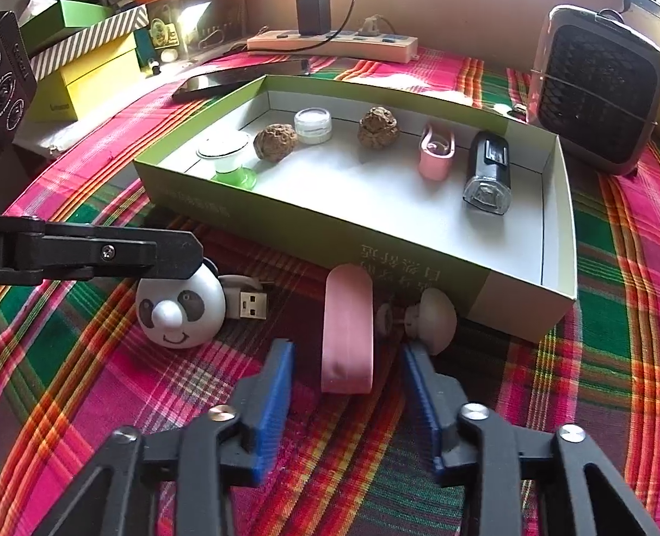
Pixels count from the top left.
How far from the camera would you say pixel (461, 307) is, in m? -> About 0.132 m
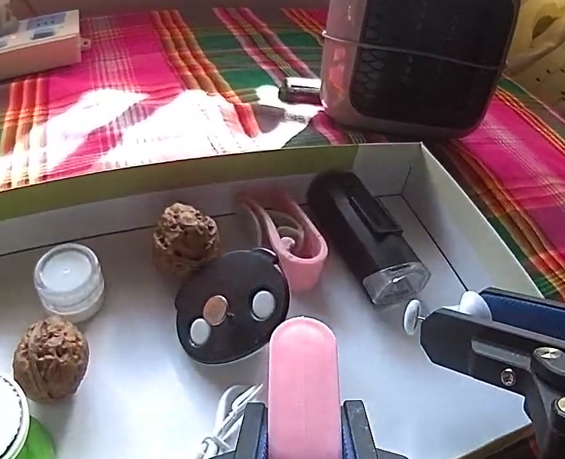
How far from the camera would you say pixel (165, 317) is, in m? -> About 0.178 m
